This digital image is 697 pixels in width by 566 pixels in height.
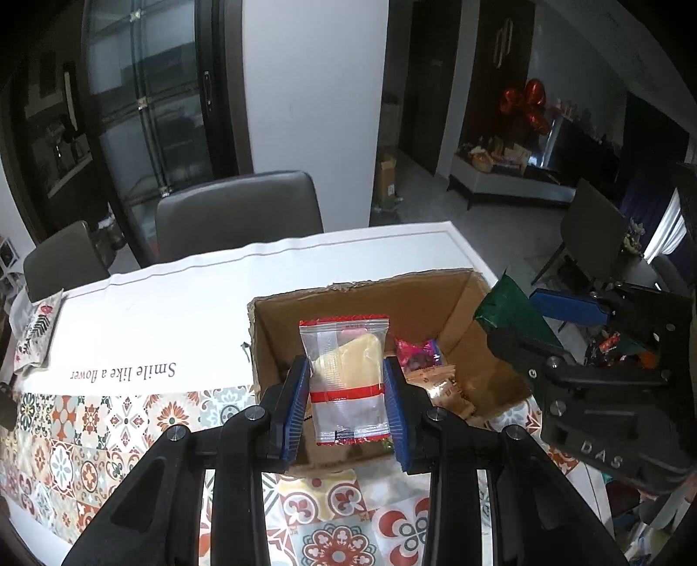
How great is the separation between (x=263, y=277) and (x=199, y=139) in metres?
1.038

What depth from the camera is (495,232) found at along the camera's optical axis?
1.916 metres

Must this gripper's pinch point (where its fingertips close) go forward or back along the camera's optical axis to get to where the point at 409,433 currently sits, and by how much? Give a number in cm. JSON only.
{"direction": "back", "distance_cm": 5.7}

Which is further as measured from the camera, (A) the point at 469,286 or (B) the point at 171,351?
(B) the point at 171,351

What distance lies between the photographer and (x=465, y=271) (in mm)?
268

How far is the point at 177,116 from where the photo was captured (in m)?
0.845

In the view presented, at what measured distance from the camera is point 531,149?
197.1 centimetres

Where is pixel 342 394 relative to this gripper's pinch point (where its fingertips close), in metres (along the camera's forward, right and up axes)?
(-0.014, -0.001, -0.010)

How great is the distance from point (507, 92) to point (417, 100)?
46.77 inches

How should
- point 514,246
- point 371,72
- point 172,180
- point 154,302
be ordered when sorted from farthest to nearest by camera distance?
point 514,246 > point 172,180 > point 371,72 > point 154,302

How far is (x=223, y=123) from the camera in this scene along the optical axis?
0.943 meters

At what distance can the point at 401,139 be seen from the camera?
9.928 feet

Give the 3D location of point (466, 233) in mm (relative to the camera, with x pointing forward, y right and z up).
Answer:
(1865, 929, 483)

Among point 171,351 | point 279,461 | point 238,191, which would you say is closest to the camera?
point 279,461

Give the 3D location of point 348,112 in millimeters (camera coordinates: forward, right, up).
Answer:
(1004, 13, 826)

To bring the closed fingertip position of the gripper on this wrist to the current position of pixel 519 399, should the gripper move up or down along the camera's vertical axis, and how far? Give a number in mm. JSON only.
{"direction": "down", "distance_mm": 62}

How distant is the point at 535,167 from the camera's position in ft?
6.956

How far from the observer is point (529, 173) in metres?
1.992

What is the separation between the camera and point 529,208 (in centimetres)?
232.2

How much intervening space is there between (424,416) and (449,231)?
1.915 ft

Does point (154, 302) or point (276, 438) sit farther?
point (154, 302)

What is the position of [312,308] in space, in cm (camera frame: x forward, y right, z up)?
(25.1, -3.0, -1.1)

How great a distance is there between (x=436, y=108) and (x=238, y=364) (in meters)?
2.915

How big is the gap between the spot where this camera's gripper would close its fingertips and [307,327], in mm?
27

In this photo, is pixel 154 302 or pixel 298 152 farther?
pixel 298 152

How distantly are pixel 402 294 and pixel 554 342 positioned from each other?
163mm

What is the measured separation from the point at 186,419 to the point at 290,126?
3.781 ft
